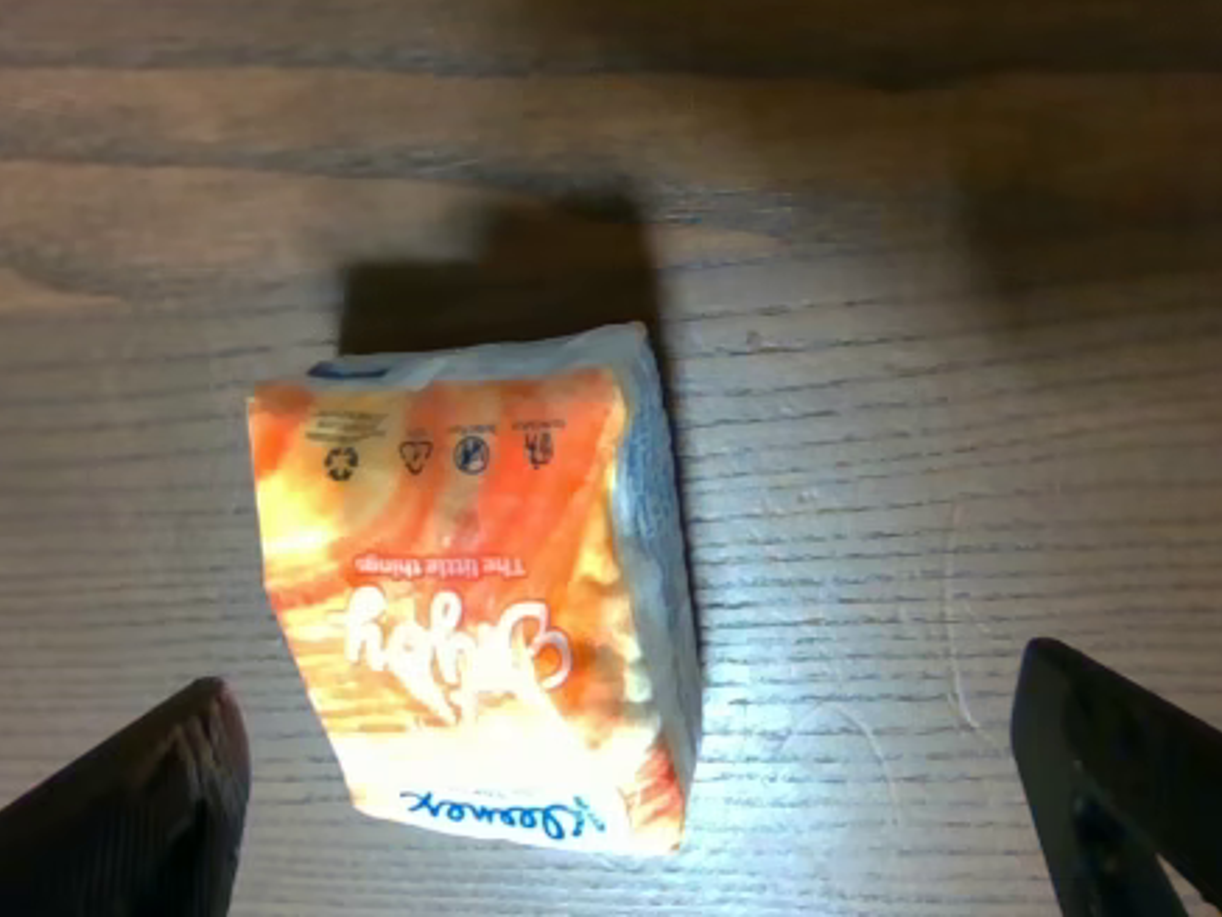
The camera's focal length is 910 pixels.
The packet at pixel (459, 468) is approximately 5.6 cm in width.
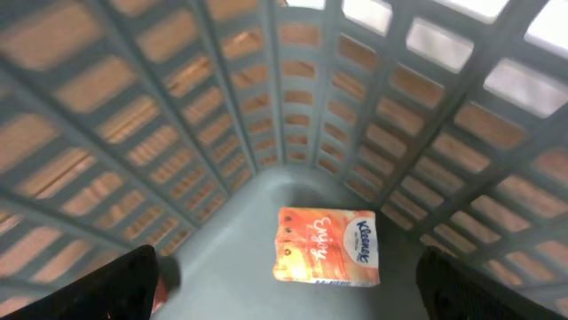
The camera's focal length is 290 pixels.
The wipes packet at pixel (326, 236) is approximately 5.2 cm in width.
